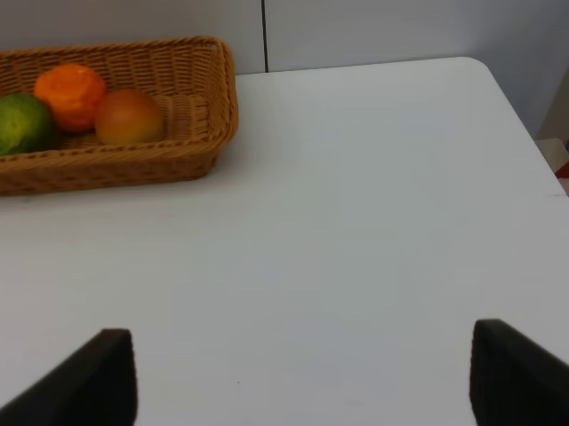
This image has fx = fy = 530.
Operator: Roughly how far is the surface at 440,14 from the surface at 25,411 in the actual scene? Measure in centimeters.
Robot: My estimate is 67.2 centimetres.
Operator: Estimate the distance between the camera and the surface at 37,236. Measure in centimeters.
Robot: 50.6 centimetres.
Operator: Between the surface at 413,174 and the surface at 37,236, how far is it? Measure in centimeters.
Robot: 37.2 centimetres or so.
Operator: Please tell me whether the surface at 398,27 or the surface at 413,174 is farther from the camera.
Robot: The surface at 398,27.
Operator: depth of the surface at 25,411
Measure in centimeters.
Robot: It's 8.5 centimetres away.
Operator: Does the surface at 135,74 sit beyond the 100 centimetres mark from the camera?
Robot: no
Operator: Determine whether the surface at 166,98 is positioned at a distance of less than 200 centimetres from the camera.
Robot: yes
